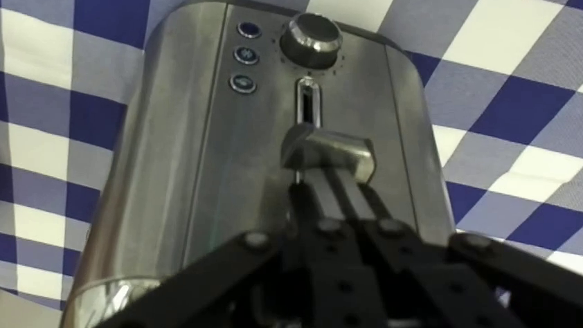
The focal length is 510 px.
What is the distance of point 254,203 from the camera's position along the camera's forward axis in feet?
0.582

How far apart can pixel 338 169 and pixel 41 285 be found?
40.2cm

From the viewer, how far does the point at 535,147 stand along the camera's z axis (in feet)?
1.096

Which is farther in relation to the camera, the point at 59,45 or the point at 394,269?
the point at 59,45

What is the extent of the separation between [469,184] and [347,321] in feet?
0.947

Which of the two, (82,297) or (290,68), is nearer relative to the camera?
(82,297)

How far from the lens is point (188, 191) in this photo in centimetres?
17.4

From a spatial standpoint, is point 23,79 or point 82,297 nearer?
point 82,297

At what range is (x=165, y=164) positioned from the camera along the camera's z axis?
0.181m

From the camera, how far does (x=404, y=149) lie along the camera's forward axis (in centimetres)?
21.8

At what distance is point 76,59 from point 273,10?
0.408 ft

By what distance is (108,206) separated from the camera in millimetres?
181

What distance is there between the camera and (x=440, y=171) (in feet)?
0.733

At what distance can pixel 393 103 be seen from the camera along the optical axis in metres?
0.236

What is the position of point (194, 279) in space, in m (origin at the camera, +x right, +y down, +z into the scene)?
(-0.020, 0.024, 0.106)

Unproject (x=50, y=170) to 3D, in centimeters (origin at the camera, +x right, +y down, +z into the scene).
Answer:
(-17.6, 0.5, 35.5)

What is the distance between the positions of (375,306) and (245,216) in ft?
0.275

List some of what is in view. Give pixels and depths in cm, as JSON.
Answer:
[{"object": "knob", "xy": [312, 39], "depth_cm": 22.7}]
